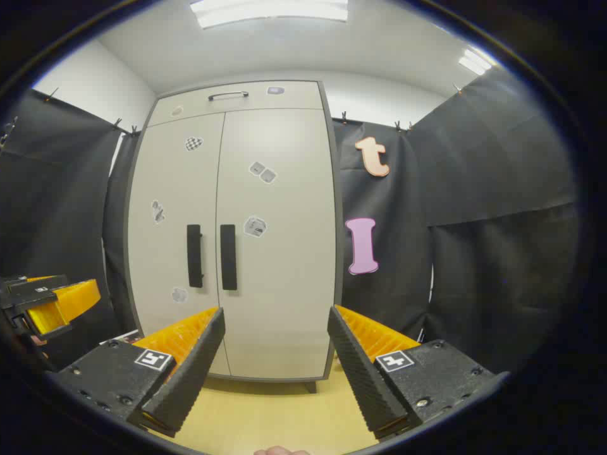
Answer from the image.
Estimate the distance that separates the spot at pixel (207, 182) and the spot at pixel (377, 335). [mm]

It's about 459 millimetres.

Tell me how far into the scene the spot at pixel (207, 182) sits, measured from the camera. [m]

Depth: 0.420 metres.

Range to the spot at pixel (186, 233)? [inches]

About 14.9 inches.

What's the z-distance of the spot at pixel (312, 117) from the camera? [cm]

Close to 45.9 centimetres.

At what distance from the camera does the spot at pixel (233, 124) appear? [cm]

The camera is 43.9 centimetres from the spot at pixel (233, 124).

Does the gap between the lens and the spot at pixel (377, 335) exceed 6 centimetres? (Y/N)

Y

